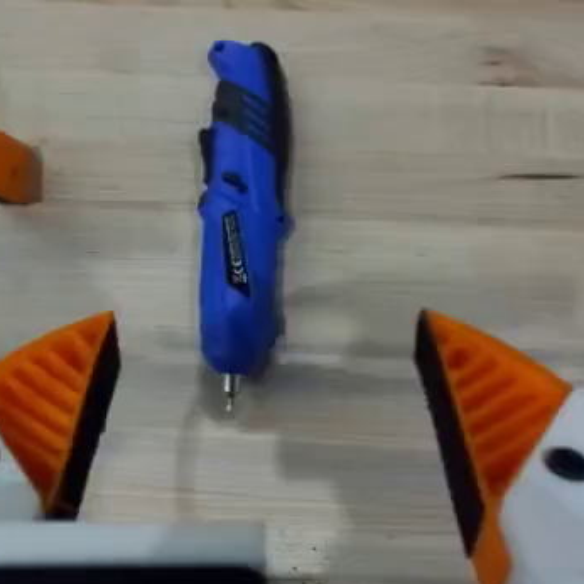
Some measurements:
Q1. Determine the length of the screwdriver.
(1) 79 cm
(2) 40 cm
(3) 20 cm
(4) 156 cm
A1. 3

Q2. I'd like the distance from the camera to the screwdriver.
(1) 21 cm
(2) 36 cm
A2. 2

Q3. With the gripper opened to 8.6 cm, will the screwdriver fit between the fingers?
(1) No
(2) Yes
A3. 2

